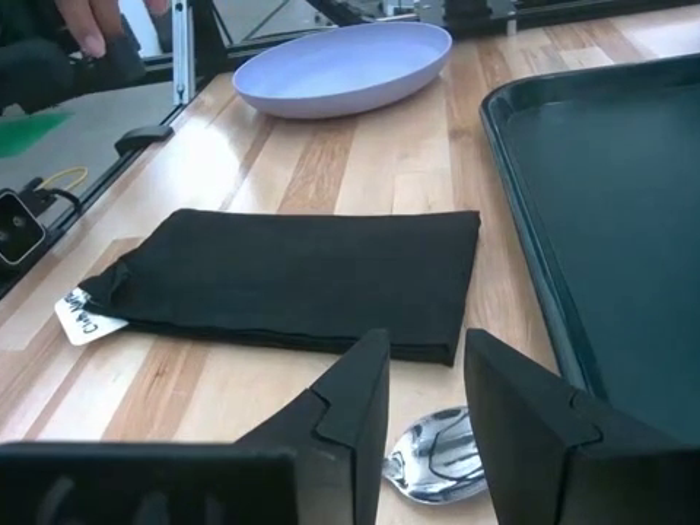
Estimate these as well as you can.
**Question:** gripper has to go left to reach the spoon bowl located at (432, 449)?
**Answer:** no

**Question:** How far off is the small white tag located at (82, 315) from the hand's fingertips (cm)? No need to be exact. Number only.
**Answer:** 25

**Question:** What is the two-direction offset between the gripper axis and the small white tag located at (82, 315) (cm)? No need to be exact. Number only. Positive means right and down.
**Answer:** -19, 7

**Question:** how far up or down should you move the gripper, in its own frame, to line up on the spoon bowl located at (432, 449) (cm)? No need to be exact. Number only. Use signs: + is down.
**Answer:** 8

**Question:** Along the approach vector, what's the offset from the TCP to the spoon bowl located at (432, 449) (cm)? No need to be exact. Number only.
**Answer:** 6

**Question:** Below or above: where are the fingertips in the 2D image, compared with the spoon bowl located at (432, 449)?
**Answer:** above

